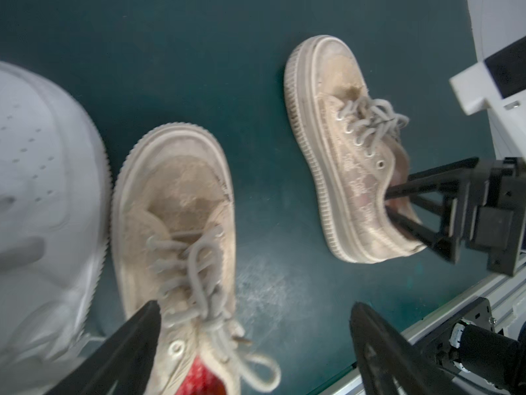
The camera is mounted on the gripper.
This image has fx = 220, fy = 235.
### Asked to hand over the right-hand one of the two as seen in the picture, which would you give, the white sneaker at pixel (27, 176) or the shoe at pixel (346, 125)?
the shoe

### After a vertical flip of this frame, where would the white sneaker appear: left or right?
left

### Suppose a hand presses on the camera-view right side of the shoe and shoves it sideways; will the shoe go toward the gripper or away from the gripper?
toward the gripper

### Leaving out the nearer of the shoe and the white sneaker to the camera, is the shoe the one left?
yes

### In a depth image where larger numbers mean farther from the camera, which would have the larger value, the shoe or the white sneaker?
the shoe

